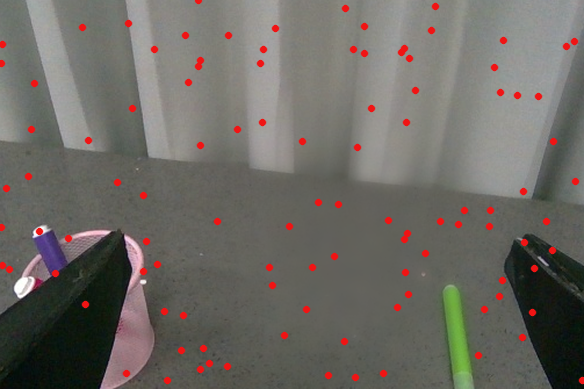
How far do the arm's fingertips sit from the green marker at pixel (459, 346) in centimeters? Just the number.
35.9
